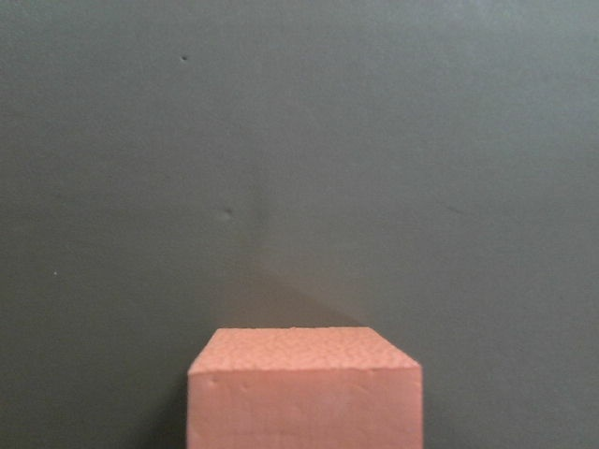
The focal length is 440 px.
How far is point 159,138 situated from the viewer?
17.4 cm

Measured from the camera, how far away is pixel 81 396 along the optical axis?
6.48 inches

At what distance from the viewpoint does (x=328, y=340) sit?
15.0 cm

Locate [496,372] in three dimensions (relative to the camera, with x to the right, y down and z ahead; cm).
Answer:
(8.1, 6.0, 17.9)

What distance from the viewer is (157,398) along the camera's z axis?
167 millimetres

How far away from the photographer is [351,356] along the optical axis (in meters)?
0.129

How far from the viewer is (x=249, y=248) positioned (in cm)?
17.4

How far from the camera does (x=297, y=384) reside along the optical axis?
0.115 m

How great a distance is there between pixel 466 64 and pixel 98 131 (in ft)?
0.512

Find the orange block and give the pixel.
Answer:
(304, 393)

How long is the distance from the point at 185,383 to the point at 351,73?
14.2cm

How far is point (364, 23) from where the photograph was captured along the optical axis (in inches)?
7.30

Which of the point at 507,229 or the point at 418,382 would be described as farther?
the point at 507,229

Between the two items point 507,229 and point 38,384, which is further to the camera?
point 507,229

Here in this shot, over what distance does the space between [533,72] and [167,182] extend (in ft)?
0.539

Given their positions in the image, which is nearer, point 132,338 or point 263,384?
point 263,384

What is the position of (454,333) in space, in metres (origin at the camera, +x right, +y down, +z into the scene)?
(0.063, 0.044, 0.179)

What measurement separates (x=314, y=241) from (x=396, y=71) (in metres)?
0.081
